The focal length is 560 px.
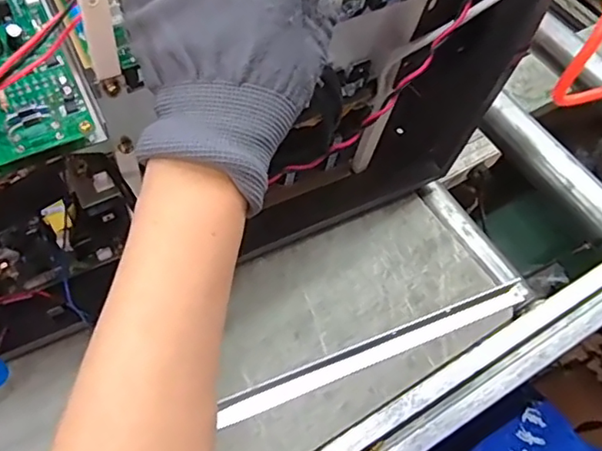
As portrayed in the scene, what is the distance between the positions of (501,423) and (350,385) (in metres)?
0.177

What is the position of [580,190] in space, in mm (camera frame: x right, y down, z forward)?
(281, -38, 608)

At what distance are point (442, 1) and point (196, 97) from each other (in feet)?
0.679

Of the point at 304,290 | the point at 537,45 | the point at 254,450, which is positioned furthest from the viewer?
the point at 537,45

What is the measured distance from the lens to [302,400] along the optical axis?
0.454m

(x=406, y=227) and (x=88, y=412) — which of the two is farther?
(x=406, y=227)

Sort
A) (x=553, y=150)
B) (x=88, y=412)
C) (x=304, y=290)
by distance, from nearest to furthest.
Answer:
1. (x=88, y=412)
2. (x=304, y=290)
3. (x=553, y=150)

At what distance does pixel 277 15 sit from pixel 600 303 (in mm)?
428

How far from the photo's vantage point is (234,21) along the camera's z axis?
0.234 m

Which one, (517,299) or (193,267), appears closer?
(193,267)

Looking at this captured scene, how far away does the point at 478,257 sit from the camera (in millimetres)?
553

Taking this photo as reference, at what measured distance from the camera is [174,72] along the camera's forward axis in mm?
244

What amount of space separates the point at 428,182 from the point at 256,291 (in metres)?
0.208

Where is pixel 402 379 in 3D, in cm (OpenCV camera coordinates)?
(7.7, 11.9, 47.0)

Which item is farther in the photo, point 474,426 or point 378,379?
point 474,426

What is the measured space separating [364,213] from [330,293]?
0.291 feet

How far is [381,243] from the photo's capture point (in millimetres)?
527

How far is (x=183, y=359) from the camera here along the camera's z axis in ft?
0.752

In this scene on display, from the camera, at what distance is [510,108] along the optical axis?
2.103 ft

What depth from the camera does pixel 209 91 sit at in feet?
0.799

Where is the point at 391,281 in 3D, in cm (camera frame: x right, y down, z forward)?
(7.7, 4.7, 51.0)

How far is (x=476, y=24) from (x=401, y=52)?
0.074 meters

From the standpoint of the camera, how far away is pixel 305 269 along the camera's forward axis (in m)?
0.504
